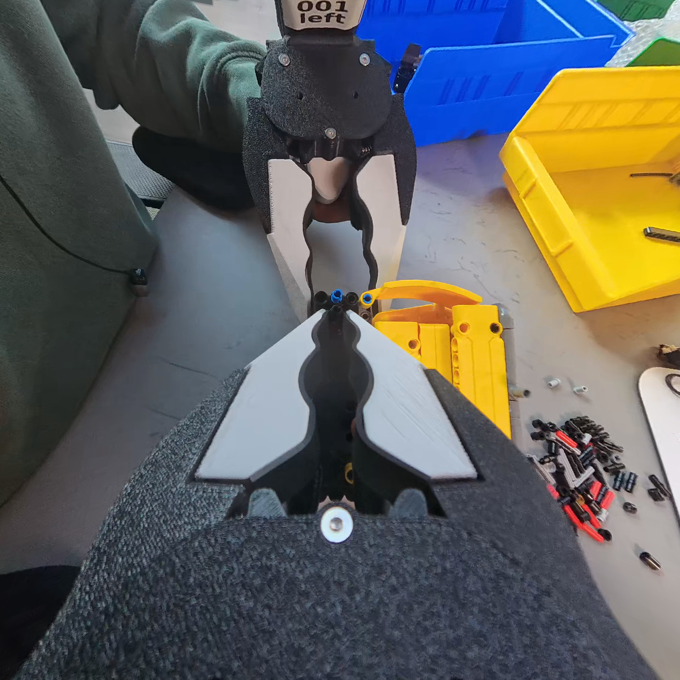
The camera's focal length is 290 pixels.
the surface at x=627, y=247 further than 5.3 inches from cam Yes
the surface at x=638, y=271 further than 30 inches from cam No
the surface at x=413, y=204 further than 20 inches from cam No
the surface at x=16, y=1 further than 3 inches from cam Yes
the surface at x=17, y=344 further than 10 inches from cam No
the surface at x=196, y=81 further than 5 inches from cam Yes
